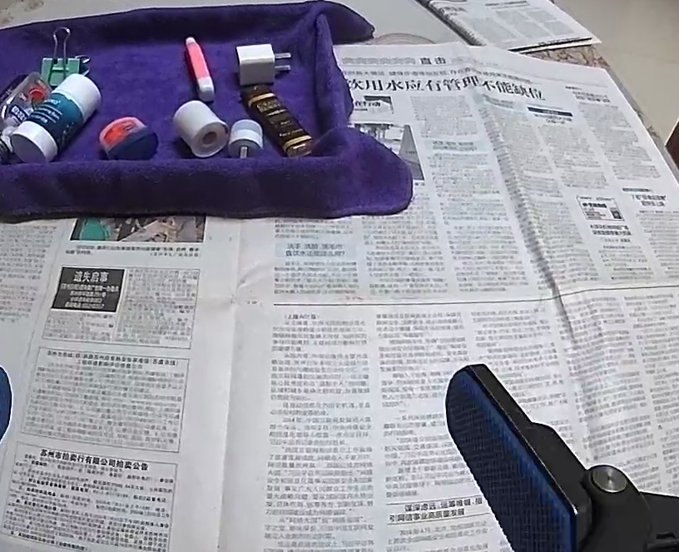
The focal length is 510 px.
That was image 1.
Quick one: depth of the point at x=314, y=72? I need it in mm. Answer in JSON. {"value_mm": 376}
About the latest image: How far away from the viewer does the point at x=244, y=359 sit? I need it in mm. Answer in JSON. {"value_mm": 264}
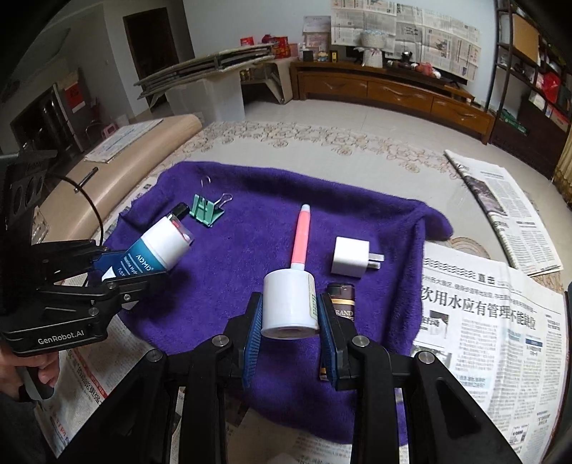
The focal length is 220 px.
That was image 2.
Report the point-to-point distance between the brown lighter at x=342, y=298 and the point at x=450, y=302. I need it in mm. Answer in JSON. {"value_mm": 111}
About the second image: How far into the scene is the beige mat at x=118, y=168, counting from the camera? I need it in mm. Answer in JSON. {"value_mm": 315}
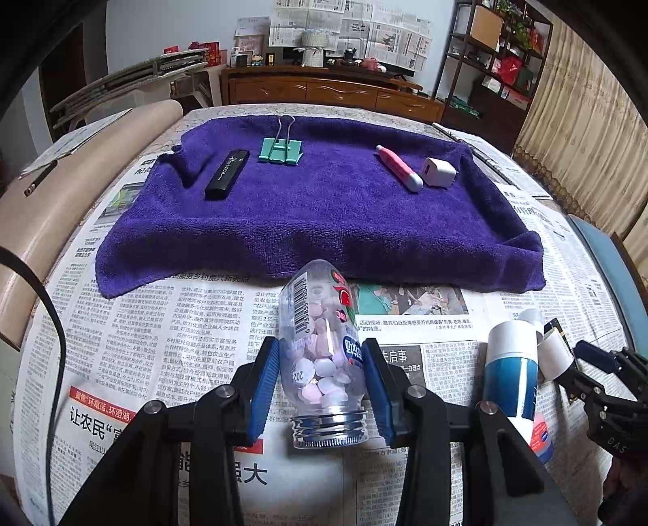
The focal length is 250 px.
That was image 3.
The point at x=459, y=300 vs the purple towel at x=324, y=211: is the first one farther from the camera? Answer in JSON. {"value": false}
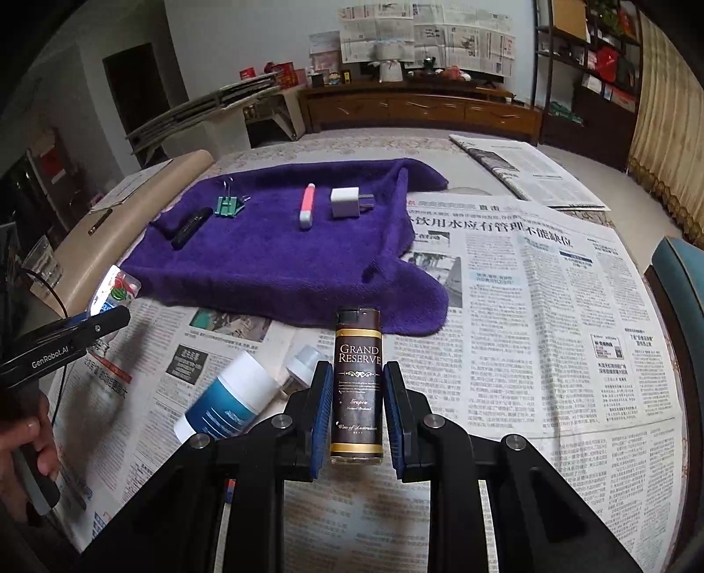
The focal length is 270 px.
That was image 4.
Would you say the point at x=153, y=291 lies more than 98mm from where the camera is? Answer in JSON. {"value": true}
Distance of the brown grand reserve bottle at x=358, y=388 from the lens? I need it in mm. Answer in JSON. {"value_mm": 107}
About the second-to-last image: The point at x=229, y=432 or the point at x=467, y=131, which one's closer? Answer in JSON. {"value": "point at x=229, y=432"}
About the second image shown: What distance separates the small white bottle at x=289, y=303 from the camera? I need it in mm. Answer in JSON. {"value_mm": 99}
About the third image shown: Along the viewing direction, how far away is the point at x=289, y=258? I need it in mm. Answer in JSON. {"value_mm": 136}
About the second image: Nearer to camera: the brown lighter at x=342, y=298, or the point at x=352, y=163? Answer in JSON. {"value": "brown lighter at x=342, y=298"}
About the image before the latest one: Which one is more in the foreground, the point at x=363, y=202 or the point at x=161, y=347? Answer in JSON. {"value": "point at x=161, y=347"}
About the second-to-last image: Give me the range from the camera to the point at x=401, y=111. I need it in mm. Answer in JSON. {"value_mm": 1612}
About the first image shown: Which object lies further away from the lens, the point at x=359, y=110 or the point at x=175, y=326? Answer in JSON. {"value": "point at x=359, y=110"}
